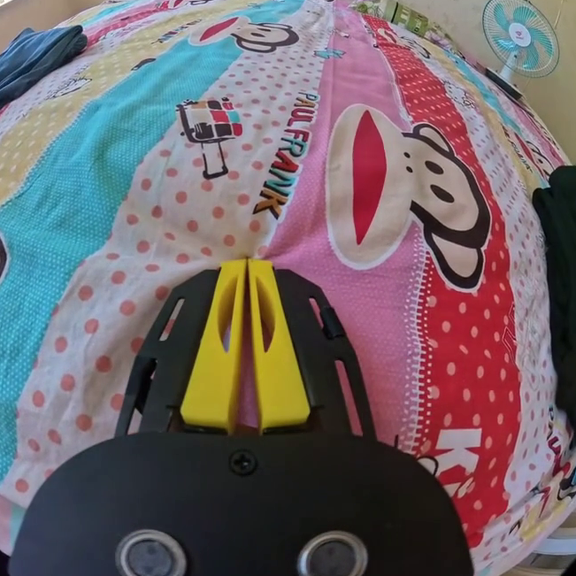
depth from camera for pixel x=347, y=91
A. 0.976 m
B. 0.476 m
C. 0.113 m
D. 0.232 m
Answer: D.
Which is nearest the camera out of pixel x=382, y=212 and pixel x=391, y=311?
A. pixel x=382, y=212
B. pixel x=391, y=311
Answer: B.
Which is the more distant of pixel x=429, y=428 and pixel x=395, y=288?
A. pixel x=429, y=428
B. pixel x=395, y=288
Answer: B.
